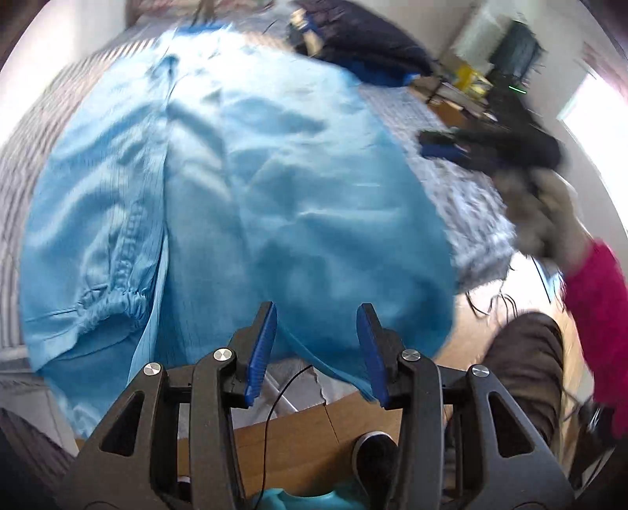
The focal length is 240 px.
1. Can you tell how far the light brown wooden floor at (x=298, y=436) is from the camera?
0.358m.
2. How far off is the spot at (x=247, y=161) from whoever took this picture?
0.195m.
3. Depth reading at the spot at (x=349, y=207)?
0.195m.
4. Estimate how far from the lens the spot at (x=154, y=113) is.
0.194m.
